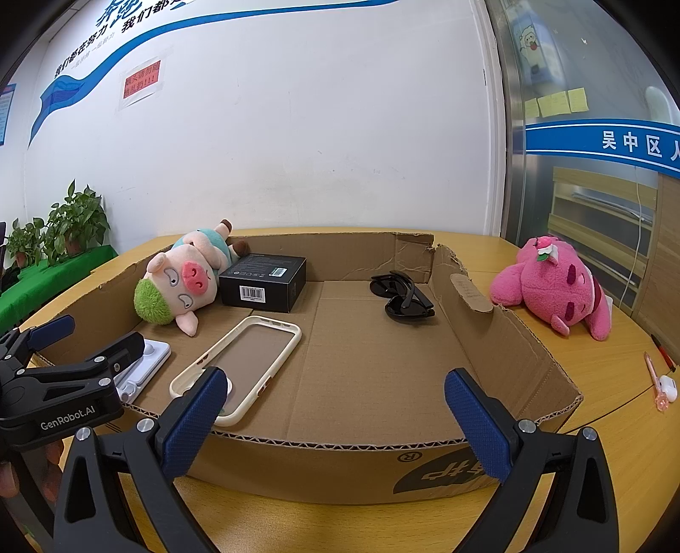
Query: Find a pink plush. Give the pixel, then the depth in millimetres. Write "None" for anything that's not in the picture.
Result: (557, 289), 255 millimeters
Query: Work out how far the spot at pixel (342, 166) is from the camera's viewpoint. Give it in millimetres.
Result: 763
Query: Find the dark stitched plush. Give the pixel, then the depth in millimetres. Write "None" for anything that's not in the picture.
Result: None
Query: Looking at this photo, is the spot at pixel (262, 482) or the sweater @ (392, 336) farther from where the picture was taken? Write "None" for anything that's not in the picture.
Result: None
